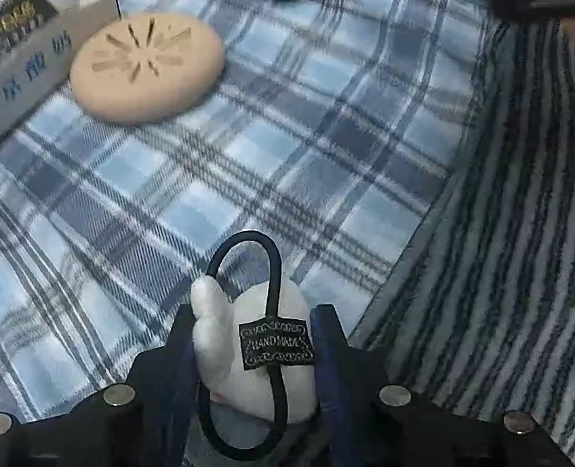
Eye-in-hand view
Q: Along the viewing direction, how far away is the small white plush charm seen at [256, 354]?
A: approximately 11 centimeters
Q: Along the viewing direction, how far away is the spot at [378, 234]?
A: approximately 16 centimeters
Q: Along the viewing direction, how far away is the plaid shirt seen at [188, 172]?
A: approximately 17 centimeters
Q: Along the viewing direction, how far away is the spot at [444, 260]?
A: approximately 14 centimeters
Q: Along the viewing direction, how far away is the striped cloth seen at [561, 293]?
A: approximately 13 centimeters
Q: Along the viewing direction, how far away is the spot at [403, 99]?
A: approximately 20 centimeters
